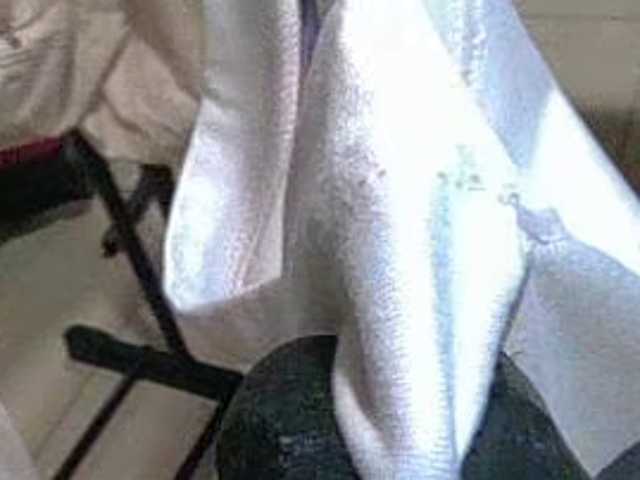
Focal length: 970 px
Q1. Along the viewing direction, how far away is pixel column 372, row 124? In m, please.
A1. ~0.076 metres

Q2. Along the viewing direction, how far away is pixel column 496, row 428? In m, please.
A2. ~0.067 metres

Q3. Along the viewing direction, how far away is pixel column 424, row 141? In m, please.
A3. ~0.074 metres

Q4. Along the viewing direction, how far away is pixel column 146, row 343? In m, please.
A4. ~1.226 metres

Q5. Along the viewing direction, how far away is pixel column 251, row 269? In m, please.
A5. ~0.179 metres

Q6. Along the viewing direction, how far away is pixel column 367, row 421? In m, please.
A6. ~0.065 metres

